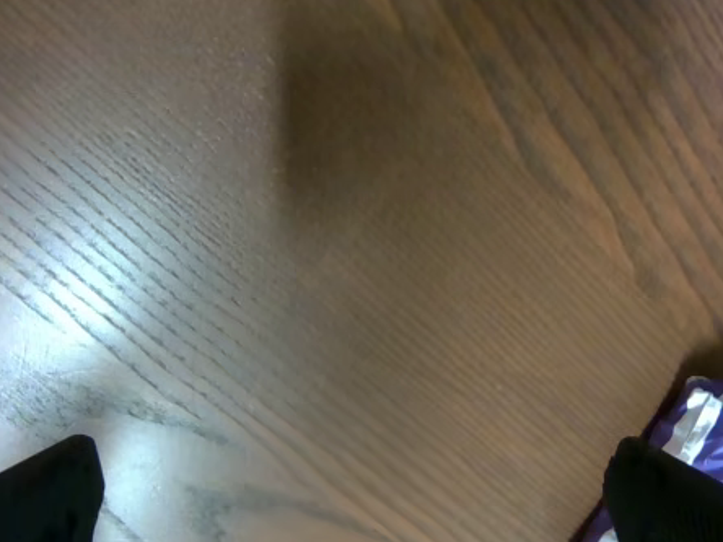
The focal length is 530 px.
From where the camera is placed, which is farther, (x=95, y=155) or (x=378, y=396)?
(x=378, y=396)

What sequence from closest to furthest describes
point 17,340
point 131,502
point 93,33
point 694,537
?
1. point 694,537
2. point 93,33
3. point 17,340
4. point 131,502

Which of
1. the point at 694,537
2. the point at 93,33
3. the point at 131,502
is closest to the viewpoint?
the point at 694,537

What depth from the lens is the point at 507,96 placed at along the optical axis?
0.226 meters

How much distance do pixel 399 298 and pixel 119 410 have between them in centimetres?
13.4

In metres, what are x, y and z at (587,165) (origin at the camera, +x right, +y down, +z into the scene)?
(0.102, -0.048, 0.241)

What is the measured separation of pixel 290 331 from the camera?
0.771 feet

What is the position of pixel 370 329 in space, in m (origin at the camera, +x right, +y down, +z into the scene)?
(0.004, 0.027, 0.242)

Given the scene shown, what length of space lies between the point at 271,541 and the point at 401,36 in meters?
0.243

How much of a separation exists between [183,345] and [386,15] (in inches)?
6.31

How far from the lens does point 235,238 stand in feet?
0.721

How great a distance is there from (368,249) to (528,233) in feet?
0.246

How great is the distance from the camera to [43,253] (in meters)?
0.207

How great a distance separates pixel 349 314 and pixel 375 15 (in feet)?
0.407

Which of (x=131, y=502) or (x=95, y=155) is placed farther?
(x=131, y=502)

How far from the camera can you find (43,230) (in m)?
0.205

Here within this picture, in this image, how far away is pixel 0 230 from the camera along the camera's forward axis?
0.661ft

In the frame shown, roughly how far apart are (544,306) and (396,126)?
0.369 ft

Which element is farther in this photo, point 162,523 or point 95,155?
point 162,523

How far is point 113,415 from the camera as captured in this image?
0.230 m

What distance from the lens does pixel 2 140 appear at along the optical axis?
0.194 metres

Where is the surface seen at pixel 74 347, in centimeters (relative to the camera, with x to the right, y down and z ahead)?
(-12.1, 3.2, 21.9)

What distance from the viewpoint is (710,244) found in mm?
265
